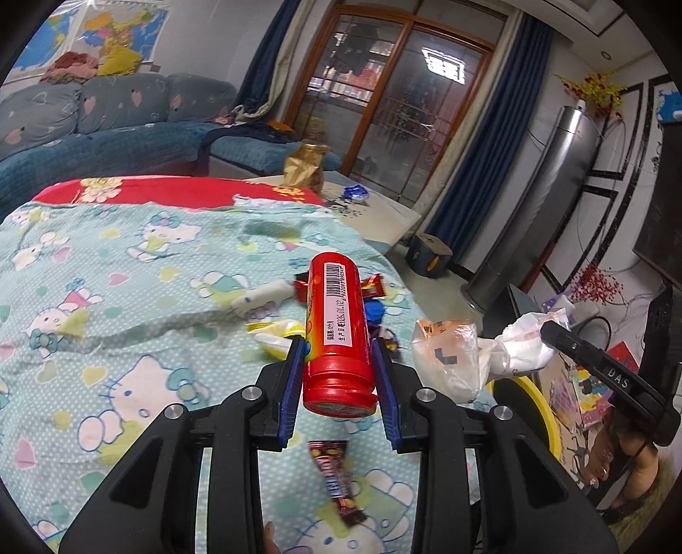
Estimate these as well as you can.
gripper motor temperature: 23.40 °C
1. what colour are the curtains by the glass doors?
Dark blue
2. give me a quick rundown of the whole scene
It's a home interior with a cartoon-print sheet in front, and a gripper holding a bottle-like container above it. Some wrapped snacks and a plastic bag are nearby. Behind are a sofa, wall maps, glass doors with curtains and a tall metallic cylinder with flowers on top.
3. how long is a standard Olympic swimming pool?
50 metres
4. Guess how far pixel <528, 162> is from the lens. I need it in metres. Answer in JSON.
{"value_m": 1.584}
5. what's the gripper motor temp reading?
The gripper motor temperature reads 23.40 °C.
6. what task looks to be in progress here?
A gripper is picking up or moving a container over a bed with small items on it.
